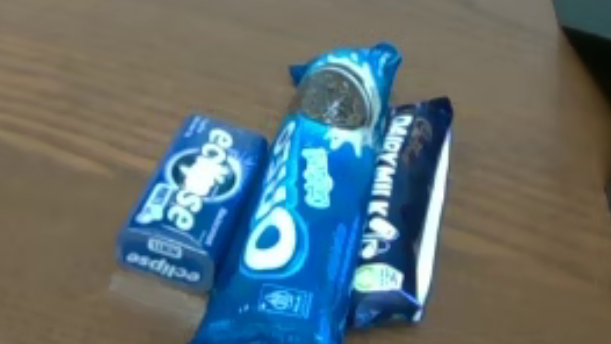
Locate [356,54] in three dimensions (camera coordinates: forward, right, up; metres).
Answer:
(0.353, 0.023, 0.055)

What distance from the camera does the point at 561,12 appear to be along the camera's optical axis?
52.1 centimetres

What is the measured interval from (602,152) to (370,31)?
0.487ft

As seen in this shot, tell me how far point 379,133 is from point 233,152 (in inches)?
2.63

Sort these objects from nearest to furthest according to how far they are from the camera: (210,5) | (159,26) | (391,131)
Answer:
(391,131)
(159,26)
(210,5)

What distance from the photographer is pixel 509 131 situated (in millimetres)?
412

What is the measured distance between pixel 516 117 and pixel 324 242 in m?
0.196

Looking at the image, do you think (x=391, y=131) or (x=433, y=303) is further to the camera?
(x=391, y=131)

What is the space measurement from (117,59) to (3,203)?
115mm

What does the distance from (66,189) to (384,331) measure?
0.473 ft

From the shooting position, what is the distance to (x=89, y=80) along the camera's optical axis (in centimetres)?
37.1

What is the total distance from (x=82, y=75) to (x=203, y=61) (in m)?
0.065

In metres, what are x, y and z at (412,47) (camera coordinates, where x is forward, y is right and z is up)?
(0.455, 0.063, 0.075)

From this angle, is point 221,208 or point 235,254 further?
point 221,208

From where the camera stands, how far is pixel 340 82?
1.108ft

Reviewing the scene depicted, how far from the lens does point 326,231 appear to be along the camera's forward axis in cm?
27.4

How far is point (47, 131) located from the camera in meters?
0.338

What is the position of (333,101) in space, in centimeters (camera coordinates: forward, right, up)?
(32.8, 1.2, 3.1)

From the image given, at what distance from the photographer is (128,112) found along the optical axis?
35.9 centimetres

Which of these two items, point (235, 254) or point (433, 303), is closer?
point (235, 254)

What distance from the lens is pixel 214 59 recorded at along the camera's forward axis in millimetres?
406

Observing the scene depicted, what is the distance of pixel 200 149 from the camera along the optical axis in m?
0.316

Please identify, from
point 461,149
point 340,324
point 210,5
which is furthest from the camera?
point 210,5
